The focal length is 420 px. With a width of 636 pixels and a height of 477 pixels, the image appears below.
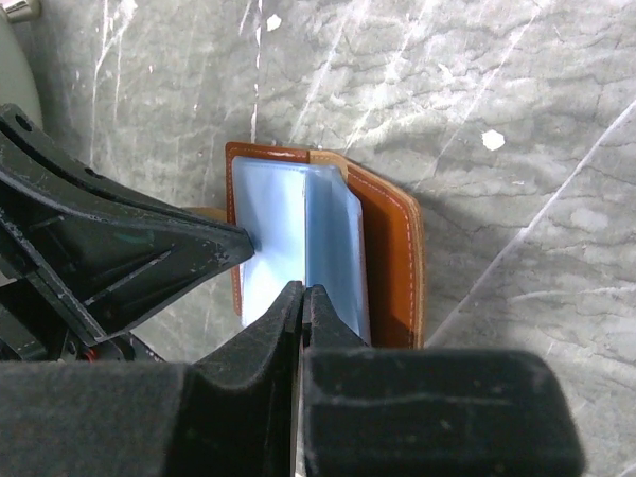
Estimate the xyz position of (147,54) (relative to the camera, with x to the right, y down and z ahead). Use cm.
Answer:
(-10.3, -11.2, 25.3)

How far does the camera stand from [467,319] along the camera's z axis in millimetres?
164

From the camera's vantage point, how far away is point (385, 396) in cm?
3.2

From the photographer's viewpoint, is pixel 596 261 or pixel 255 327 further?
pixel 596 261

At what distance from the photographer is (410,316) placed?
0.547ft

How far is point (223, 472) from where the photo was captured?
0.151 feet

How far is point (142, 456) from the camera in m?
0.029

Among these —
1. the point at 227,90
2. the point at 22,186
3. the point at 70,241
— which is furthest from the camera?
the point at 227,90

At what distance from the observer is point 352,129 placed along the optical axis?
0.176 m

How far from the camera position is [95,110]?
31.0 centimetres

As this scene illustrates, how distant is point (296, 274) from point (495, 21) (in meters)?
0.126

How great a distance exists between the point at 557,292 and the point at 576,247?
0.017 meters

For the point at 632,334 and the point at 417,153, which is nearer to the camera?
the point at 632,334

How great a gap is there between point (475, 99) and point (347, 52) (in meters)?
0.057

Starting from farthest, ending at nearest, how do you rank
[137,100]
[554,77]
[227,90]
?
[137,100] → [227,90] → [554,77]

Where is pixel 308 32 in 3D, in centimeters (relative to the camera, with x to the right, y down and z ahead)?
(-0.4, -8.8, 17.8)

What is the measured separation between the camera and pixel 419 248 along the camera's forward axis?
0.161 meters

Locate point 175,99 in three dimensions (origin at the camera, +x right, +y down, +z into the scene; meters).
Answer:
(-0.084, -0.083, 0.247)

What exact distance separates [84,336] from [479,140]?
0.185 metres

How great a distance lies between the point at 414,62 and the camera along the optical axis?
15.3 centimetres

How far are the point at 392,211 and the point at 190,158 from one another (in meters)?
0.143

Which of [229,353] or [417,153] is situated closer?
[229,353]

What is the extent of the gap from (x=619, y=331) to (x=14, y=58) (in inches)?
15.88
